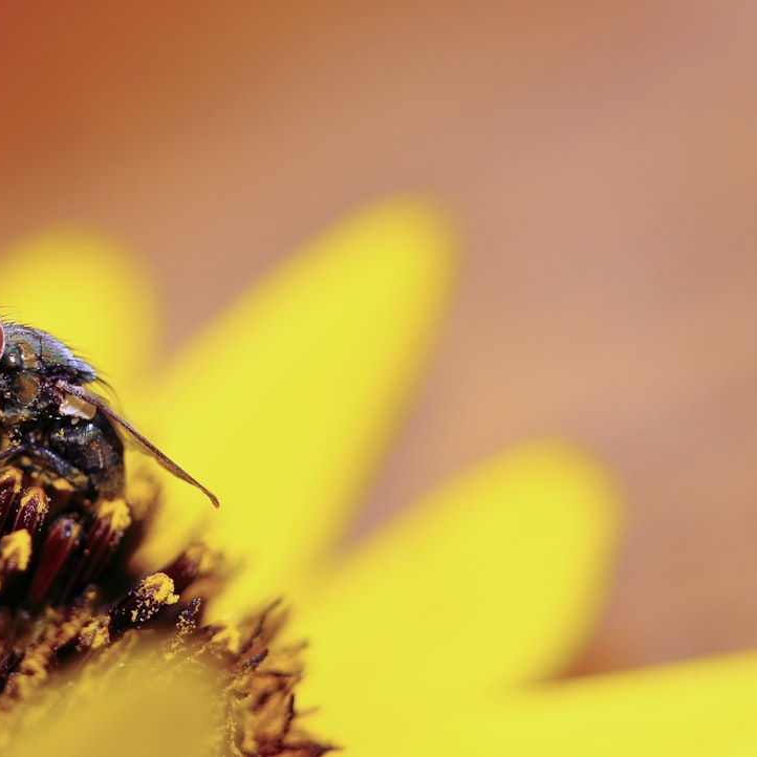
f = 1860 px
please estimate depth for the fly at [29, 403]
0.041 m
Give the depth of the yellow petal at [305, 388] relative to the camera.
0.060 m
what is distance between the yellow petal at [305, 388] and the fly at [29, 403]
0.020 m
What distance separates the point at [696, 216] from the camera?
0.070 m
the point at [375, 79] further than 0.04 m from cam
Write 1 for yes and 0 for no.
1
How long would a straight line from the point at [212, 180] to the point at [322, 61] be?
0.008 m
